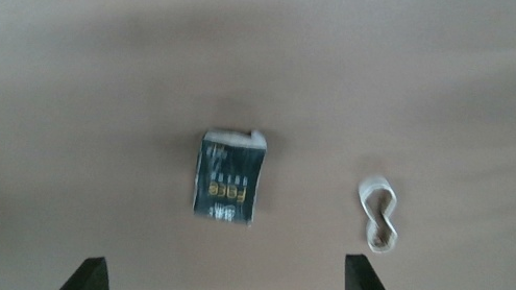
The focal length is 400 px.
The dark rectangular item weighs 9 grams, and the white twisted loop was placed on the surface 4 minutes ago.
For this image, determine the depth of the packet at (228, 177). -> Approximately 35.5 centimeters.
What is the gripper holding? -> Nothing
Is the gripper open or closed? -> Open
The packet at (228, 177) width? -> Around 5.6 centimeters across.
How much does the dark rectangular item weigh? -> 9 grams
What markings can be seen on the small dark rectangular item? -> It has rows of yellowish and white marks on a dark background, with a pale strip along its top edge.
length the packet at (228, 177) please -> Best guess, 8.1 centimeters.
